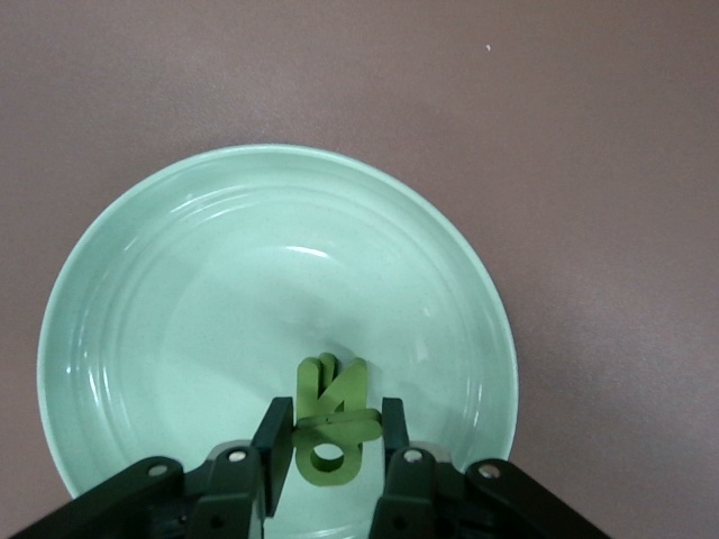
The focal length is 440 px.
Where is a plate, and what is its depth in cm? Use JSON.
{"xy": [248, 261], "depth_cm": 19.8}
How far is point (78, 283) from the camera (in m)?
0.182
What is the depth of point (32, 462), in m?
0.214
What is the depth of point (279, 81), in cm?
19.4
